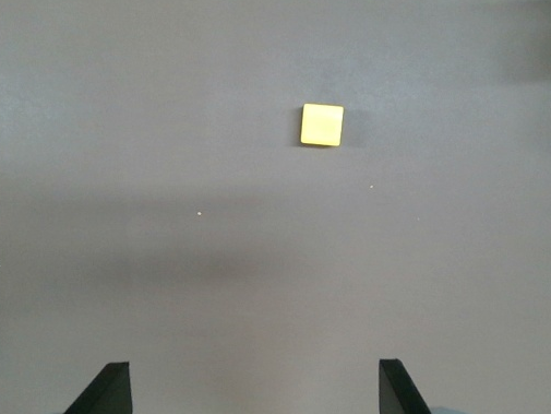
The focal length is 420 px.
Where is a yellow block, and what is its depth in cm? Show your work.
Location: (322, 119)
Edges: (320, 145), (323, 104)
Apparent span = sqrt((323 - 320)**2 + (145 - 104)**2) = 41 px
Physical span ~ 5.0 cm
Distance from the camera = focal length * physical span / apparent span = 420 * 5.0 / 41 = 51.2 cm
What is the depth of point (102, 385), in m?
0.140
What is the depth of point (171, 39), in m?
0.563
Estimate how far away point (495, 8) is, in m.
0.545
